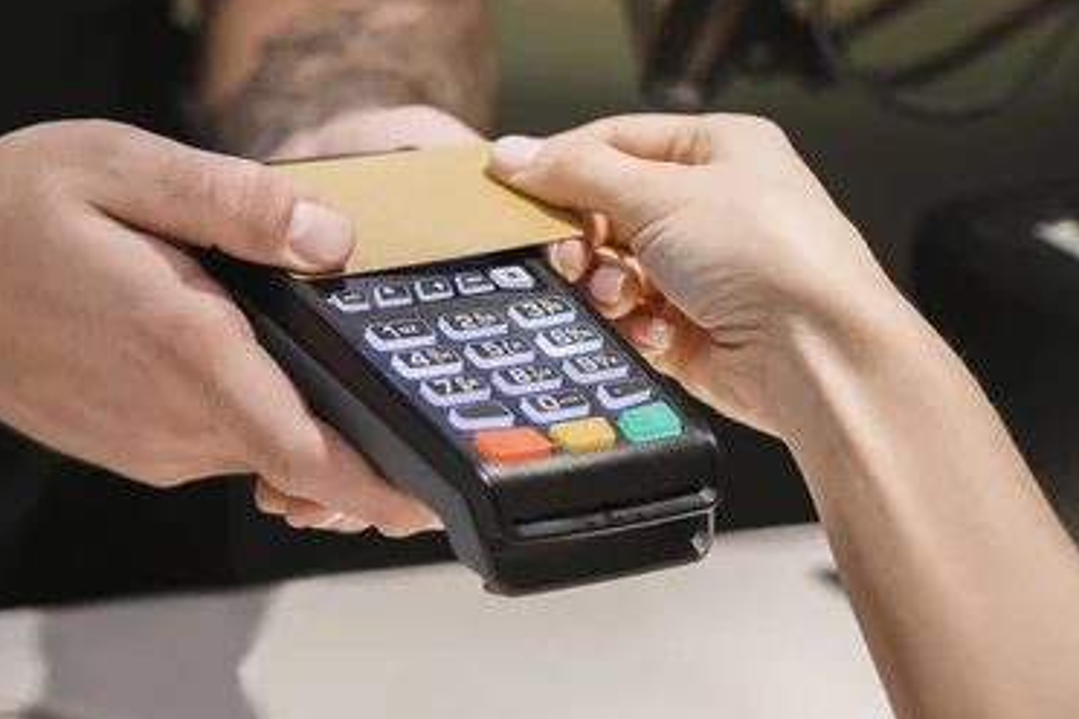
Operator: What distance is there between the card reader keypad at (506,363) and the surface at (474,253)? [centimetres] A rough figure will do.
Robot: 5 cm.
Operator: How far away from the viewer does the card reader keypad sit? [centimetres] A rough figure will do.
Robot: 94 cm.
Operator: How far is the payment terminal from where the picture was taken? [centimetres] A rough figure will do.
Robot: 91 cm.
Operator: Does the surface at (572,546) lie beyond 200 cm of the camera? Answer yes or no.
Robot: No.
Operator: Distance of the gold credit card at (427,207) relative to the payment terminal at (497,413)? [centimetres] A rough figure will do.
Robot: 9 cm.
Operator: How far would I have to move to get from the surface at (395,181) to the surface at (630,433) in a straight line? [centimetres] A rough figure will do.
Robot: 12 cm.
Operator: what depth is the gold credit card at (427,207) at
[centimetres] A rough figure will do.
Robot: 99 cm.
